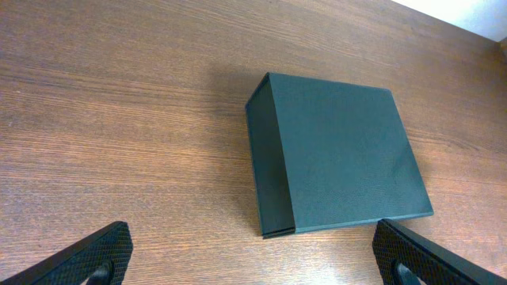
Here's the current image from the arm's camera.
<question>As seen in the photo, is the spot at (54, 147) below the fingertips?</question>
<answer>no</answer>
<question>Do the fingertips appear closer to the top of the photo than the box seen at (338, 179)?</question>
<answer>no</answer>
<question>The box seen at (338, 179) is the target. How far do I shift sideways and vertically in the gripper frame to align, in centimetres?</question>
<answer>9.2 centimetres to the right, 8.7 centimetres down</answer>
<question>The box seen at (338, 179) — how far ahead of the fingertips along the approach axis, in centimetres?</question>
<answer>about 16.4 centimetres</answer>
